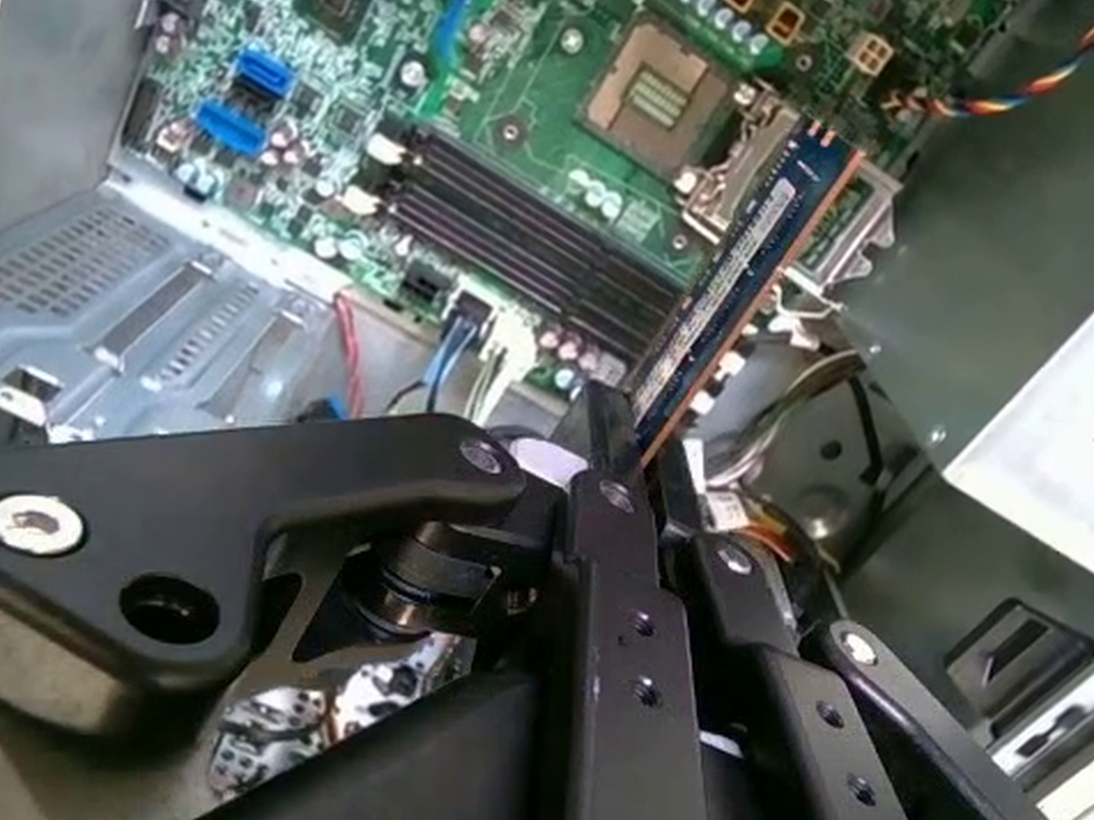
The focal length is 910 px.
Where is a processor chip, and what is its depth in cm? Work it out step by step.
Location: (656, 99)
Edges: (623, 151), (690, 50)
Apparent size = √((690 − 623)² + (151 − 50)²) = 121 px
Physical size ≈ 4.1 cm
Depth = focal length × physical size / apparent size = 910 × 4.1 / 121 = 30.8 cm
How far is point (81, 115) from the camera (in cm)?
29.9
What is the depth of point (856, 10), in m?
0.308
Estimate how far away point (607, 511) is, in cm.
11.6
